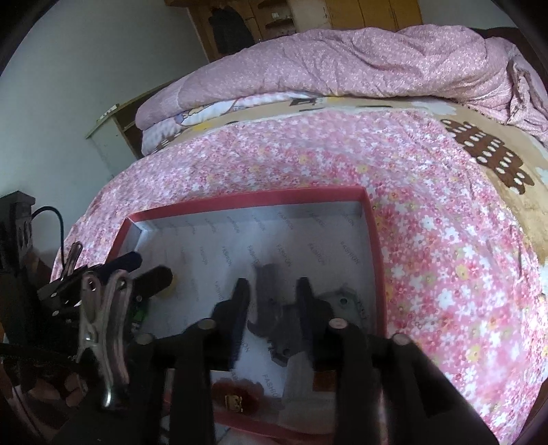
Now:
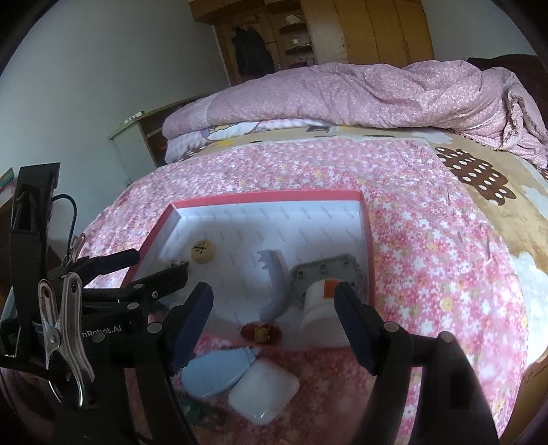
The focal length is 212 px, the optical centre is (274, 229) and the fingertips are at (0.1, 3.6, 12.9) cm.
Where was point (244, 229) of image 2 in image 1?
[208, 246]
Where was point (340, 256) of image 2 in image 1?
[334, 290]
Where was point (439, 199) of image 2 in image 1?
[461, 191]
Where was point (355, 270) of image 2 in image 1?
[357, 310]
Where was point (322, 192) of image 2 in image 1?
[311, 190]
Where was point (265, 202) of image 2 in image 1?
[236, 208]
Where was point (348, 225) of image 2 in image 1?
[346, 236]
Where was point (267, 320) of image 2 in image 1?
[242, 378]
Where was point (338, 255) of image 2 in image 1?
[333, 289]
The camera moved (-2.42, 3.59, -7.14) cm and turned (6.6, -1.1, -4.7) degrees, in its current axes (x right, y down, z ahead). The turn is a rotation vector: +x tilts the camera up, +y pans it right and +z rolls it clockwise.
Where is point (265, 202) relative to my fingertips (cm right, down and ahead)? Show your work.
Same point in image 1: (236, 208)
Lens distortion: small
With the camera's turn undone = (236, 208) rotated by (-6.6, 1.1, 4.7) degrees = (241, 230)
Parallax in y = 230 - 202 = 28 px
Pixels from centre = 230 - 229 = 1 px
Depth = (focal length * move down - pixels from centre * move ahead) / parallax = (212 * 3.59 - 1 * (-7.14)) / 28 = (761.08 - (-7.14)) / 28 = 768.22 / 28 = 27.4 cm
Right of the camera = (x - centre x) * depth / focal length = (265 - 274) * 27.4 / 212 = -1.2 cm
Down from the camera = (y - centre y) * depth / focal length = (202 - 229) * 27.4 / 212 = -3.5 cm
Offset = (right, down, depth) - fingertips = (-1.2, -3.5, 27.4) - (0.1, 3.6, 12.9) = (-1.3, -7.1, 14.5) cm
Would the fingertips close on that exact spot? no
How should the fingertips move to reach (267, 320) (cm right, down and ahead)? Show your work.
Same point in image 1: (242, 378)
Lens distortion: too large to triangulate
Depth by eye: about 18.5 cm
Right of the camera: about -0.6 cm
Down from the camera: about 8.5 cm
Offset = (right, down, depth) - fingertips = (-0.6, 8.5, 18.5) - (0.1, 3.6, 12.9) = (-0.7, 4.9, 5.6) cm
Would the fingertips close on that exact spot? no
